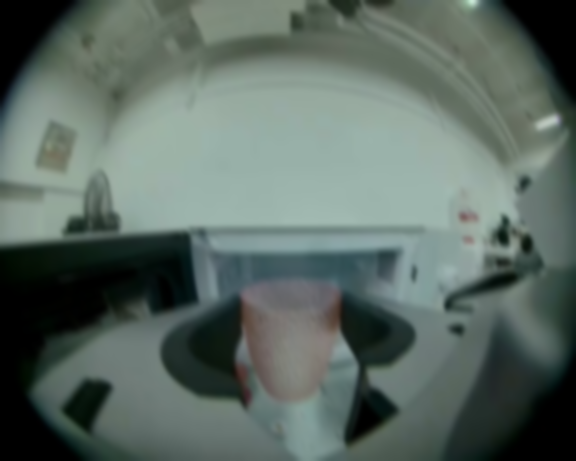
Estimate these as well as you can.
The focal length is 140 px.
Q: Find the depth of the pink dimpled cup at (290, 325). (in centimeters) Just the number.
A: 5.6
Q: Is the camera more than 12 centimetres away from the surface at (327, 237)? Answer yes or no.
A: yes
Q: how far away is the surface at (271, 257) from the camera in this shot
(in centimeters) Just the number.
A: 43.0
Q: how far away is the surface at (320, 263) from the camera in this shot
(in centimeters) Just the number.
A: 43.4
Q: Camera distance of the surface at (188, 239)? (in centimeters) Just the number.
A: 13.7
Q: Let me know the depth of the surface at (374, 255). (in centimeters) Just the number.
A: 23.6
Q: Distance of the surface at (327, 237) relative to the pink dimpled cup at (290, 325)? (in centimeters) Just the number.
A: 11.6
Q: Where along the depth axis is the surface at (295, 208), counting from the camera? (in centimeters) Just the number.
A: 16.1
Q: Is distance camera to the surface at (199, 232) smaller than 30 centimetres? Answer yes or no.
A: yes
